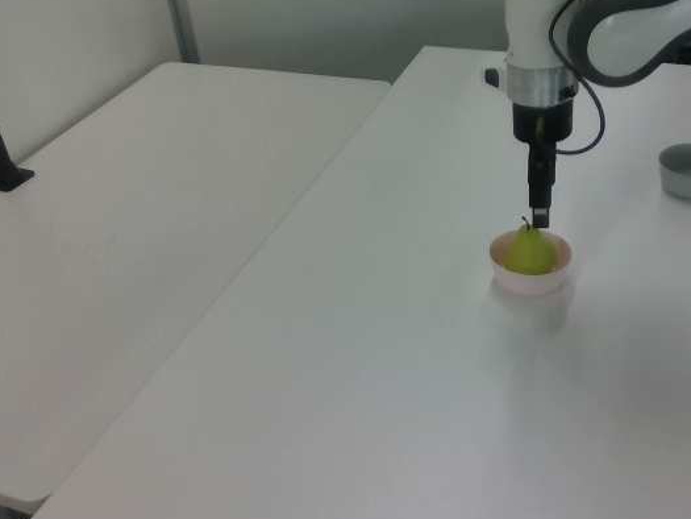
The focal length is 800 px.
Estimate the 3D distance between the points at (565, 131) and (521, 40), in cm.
13.2
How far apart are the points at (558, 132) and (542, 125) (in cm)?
2.3
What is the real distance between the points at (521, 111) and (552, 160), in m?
0.081
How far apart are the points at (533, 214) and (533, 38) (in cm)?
23.1
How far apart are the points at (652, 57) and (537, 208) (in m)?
0.264
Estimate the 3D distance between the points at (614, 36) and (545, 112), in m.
0.176
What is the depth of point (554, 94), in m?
0.955
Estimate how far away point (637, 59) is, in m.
0.821
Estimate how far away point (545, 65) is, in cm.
93.5
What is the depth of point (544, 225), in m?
1.046
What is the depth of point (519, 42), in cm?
93.7
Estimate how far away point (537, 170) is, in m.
0.988
